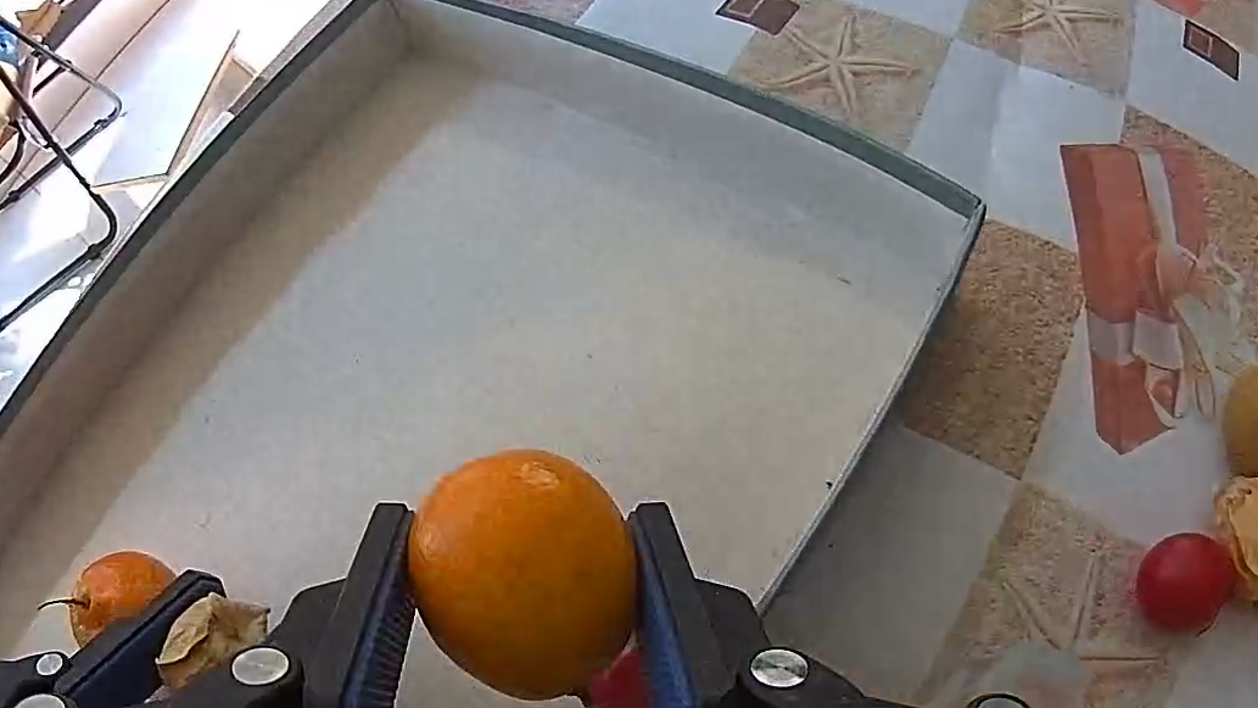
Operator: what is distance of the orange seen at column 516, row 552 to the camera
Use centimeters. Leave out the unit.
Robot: 9.8
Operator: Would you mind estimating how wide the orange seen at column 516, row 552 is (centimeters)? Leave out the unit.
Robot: 3.2
